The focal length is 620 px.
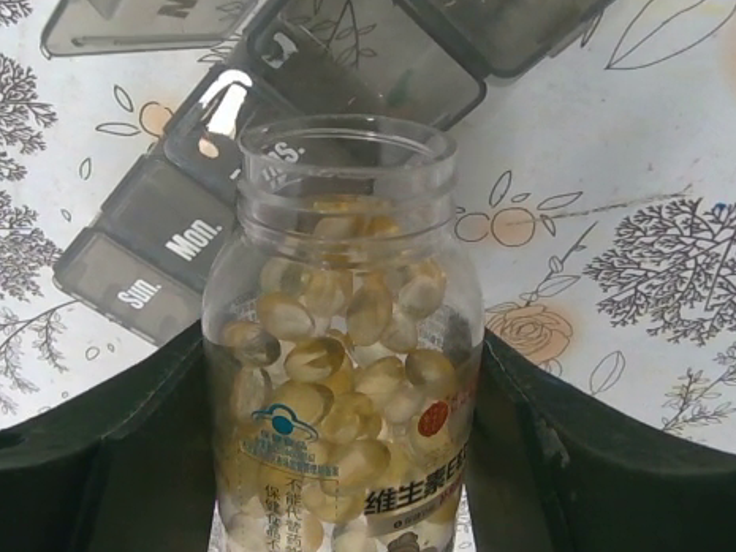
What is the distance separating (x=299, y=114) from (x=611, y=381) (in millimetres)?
128

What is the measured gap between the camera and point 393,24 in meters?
0.125

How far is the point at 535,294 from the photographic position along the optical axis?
0.570ft

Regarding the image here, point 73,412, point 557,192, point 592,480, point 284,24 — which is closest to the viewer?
point 592,480

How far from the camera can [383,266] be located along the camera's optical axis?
3.87 inches

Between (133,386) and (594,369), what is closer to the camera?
(133,386)

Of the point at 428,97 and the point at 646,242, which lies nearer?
the point at 428,97

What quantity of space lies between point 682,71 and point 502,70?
0.046 m

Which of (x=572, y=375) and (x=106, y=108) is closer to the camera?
(x=106, y=108)

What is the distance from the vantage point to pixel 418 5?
0.099 m

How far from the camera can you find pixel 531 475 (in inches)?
3.25

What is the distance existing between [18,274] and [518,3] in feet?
0.548

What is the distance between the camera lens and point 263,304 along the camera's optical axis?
0.324ft

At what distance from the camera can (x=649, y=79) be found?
0.128 meters

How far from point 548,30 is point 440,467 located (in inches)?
2.97

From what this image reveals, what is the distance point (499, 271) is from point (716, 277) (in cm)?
5.5

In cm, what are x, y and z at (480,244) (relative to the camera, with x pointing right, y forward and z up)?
(2.9, 16.3, 0.8)

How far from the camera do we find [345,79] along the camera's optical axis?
0.133 m

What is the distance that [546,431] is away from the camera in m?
0.080

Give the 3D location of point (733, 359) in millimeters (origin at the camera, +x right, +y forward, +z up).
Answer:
(106, 184, -24)

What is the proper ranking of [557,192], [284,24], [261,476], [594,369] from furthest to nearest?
[594,369] → [557,192] → [284,24] → [261,476]

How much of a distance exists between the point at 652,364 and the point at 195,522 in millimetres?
141

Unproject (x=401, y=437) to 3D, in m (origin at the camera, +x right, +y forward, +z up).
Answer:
(0.005, 0.102, -0.026)
